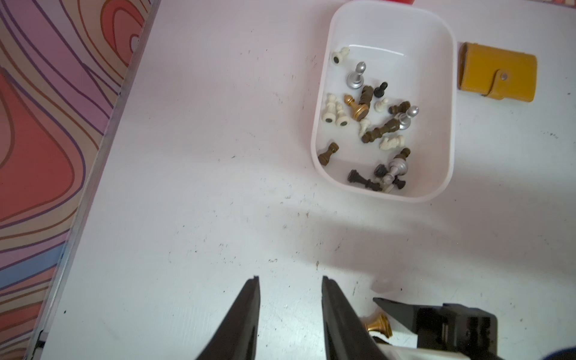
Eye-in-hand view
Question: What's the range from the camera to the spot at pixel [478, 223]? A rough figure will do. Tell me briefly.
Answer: 279 mm or so.

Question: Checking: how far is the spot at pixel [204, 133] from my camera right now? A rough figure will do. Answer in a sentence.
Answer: It's roughly 304 mm from the lens.

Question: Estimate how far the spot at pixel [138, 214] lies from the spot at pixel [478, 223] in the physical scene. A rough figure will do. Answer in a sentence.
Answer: My estimate is 476 mm.

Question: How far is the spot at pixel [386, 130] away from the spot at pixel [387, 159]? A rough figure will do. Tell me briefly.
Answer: Somewhere around 39 mm.

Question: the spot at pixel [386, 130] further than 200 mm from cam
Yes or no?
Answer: Yes

